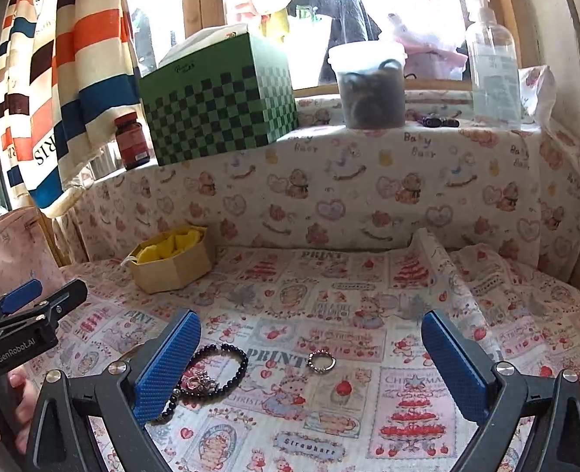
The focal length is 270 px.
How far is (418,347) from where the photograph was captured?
0.591 ft

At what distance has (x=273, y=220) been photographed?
359 mm

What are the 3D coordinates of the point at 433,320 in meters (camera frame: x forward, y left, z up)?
(0.090, -0.056, -0.034)

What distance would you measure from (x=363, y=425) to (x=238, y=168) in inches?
12.09

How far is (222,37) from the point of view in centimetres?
25.9

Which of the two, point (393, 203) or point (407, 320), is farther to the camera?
point (393, 203)

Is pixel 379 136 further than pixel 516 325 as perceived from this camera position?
Yes

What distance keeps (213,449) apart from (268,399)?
0.183 ft

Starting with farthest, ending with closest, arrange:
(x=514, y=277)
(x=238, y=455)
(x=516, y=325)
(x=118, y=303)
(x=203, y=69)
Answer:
(x=118, y=303) > (x=203, y=69) > (x=514, y=277) > (x=516, y=325) > (x=238, y=455)

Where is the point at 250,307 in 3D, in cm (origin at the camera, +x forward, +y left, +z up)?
(26.5, 4.1, -7.2)

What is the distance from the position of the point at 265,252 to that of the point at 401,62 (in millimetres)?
303

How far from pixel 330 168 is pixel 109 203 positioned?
441 millimetres

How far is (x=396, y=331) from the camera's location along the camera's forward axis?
201 millimetres

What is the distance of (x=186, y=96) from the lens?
27.4 cm

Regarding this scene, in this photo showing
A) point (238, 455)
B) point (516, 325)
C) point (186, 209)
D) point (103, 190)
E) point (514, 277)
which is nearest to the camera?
point (238, 455)

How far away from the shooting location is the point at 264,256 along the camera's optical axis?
1.177 ft

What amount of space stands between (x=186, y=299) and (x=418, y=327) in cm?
24.8

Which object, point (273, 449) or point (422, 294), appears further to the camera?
point (422, 294)

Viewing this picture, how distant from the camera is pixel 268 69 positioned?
0.896 feet

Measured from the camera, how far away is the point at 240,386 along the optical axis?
17.9cm

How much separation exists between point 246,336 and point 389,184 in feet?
0.73

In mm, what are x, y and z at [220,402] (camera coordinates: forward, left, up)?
(168, 54, -124)

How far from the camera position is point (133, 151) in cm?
40.6
